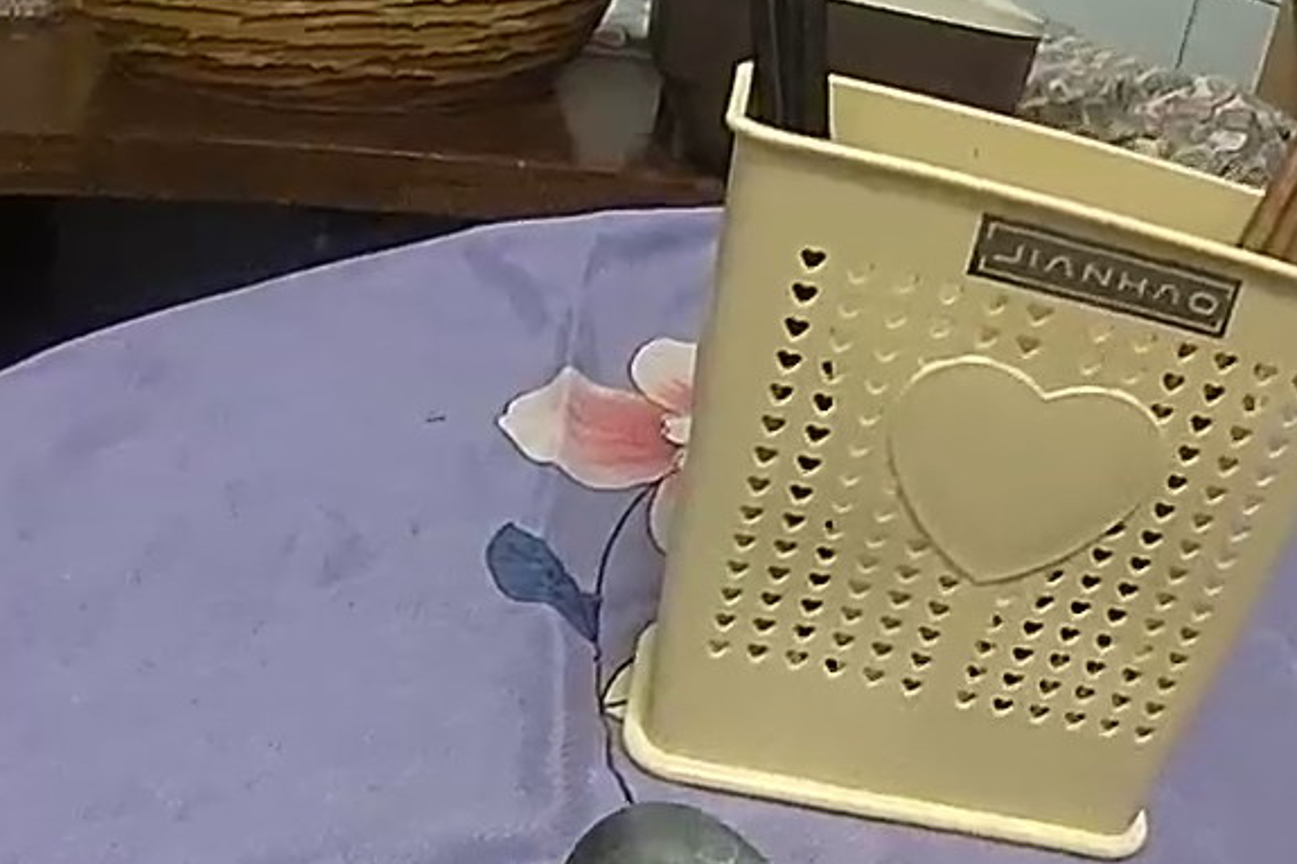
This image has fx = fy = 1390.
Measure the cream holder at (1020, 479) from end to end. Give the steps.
Real size ~ 16.6 cm
Opposite edges: (959, 831), (1084, 138)
Size in the image = sqrt((1084 - 959)**2 + (831 - 138)**2) = 704 px
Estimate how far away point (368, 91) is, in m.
0.758
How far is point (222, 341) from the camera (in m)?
0.462
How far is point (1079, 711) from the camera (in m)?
0.307
